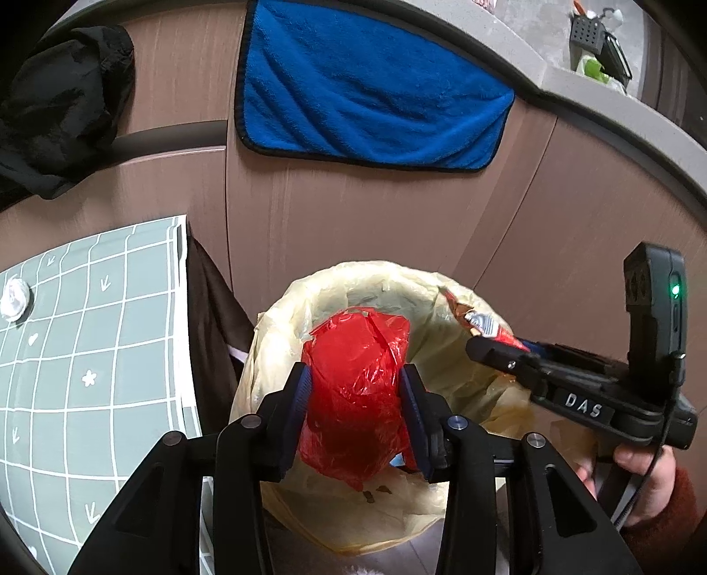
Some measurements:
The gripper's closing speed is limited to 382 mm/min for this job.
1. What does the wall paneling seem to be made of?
It seems to be made of wood or a wood-look material.
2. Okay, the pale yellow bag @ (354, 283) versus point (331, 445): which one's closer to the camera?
Point (331, 445)
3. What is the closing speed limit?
The closing speed limit is 382 mm/min.
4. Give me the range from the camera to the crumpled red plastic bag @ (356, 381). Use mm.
106 millimetres
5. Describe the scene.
A black gripper holds a crumpled red plastic bag over a bin lined with a pale yellow bag. On the right, a hand holds another black device marked DAS, which has a wrapper at its tip. A blue cloth hangs on the brown paneling behind, and a surface with a grid-patterned cover is on the left.
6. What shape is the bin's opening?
Roughly round
